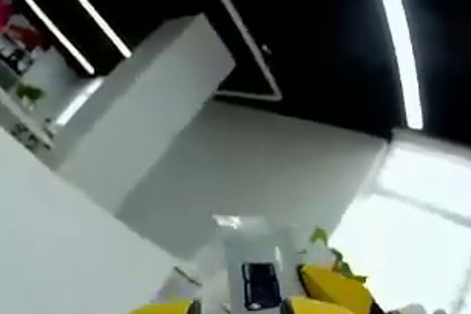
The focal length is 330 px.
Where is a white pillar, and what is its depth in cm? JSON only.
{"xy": [158, 90], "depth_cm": 287.7}
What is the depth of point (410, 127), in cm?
247.6
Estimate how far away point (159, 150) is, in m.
3.02
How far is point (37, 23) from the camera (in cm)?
398.7
